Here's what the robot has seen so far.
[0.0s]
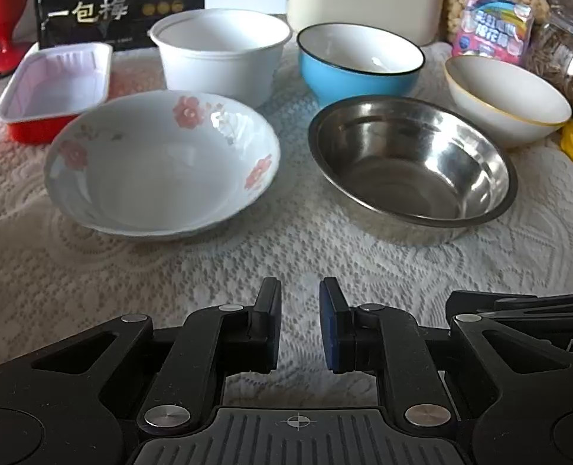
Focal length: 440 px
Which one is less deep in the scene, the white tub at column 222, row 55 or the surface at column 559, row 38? the white tub at column 222, row 55
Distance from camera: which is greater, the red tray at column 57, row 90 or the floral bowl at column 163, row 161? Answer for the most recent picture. the red tray
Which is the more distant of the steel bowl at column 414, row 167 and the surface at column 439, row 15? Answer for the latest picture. the surface at column 439, row 15
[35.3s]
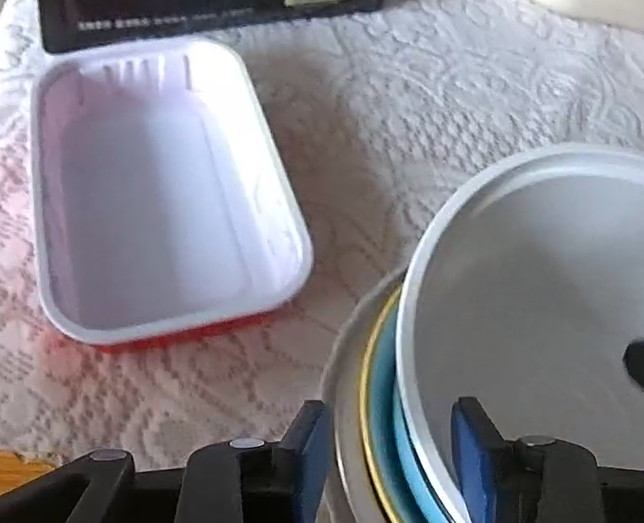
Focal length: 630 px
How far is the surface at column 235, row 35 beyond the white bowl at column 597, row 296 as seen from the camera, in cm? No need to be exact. about 20 centimeters
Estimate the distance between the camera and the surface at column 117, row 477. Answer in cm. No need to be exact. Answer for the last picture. about 9 centimeters
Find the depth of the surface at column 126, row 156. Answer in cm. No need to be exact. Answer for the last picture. about 32 centimeters
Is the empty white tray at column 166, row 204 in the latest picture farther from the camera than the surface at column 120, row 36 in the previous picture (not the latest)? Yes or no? no
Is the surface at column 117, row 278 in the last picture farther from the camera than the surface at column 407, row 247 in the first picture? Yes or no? no
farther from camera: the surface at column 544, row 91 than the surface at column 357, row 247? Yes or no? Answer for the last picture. yes
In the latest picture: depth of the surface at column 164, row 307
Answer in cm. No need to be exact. about 28 centimeters
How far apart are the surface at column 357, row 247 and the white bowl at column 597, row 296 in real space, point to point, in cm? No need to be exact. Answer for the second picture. about 14 centimeters
